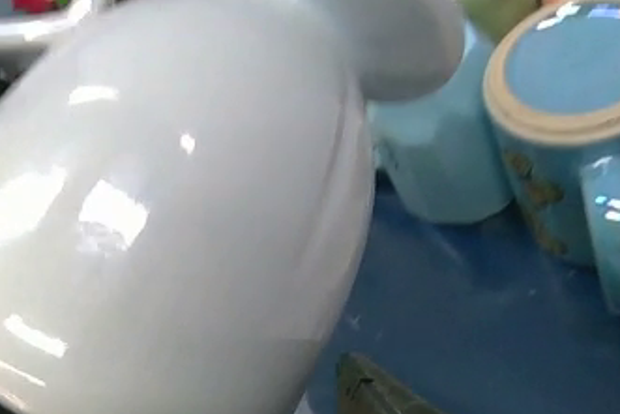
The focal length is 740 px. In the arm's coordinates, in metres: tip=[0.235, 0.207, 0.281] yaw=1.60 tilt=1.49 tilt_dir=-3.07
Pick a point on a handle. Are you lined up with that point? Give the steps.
Handle: pixel (607, 180)
Spot straight below the gripper: (177, 374)
Offset right in the image ≈ 0.106 m
Offset up in the image ≈ 0.135 m
Image right, in the arm's axes = (cos(yaw), sin(yaw)) = (cos(1.60), sin(1.60)) = (-0.029, 1.000)
Image up, in the arm's axes = (-sin(yaw), cos(yaw)) = (-1.000, -0.029)
Move = offset right · image right + offset up · image up = 0.106 · (-0.029, 1.000) + 0.135 · (-1.000, -0.029) = (-0.138, 0.102) m
Target = tip + move = (0.235, 0.207) + (-0.138, 0.102) = (0.097, 0.309) m
Distance to move = √((-0.138)² + 0.102²) = 0.172 m
Lined up (within 0.02 m)? 0.172 ≥ 0.02, so no
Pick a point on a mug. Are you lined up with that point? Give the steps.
Mug: pixel (590, 85)
Spot straight below the gripper: (177, 374)
Offset right in the image ≈ 0.112 m
Offset up in the image ≈ 0.171 m
Image right, in the arm's axes = (cos(yaw), sin(yaw)) = (cos(1.60), sin(1.60)) = (-0.029, 1.000)
Image up, in the arm's axes = (-sin(yaw), cos(yaw)) = (-1.000, -0.029)
Move = offset right · image right + offset up · image up = 0.112 · (-0.029, 1.000) + 0.171 · (-1.000, -0.029) = (-0.174, 0.107) m
Target = tip + move = (0.235, 0.207) + (-0.174, 0.107) = (0.061, 0.314) m
Distance to move = √((-0.174)² + 0.107²) = 0.204 m
Lined up (within 0.02 m)? 0.204 ≥ 0.02, so no
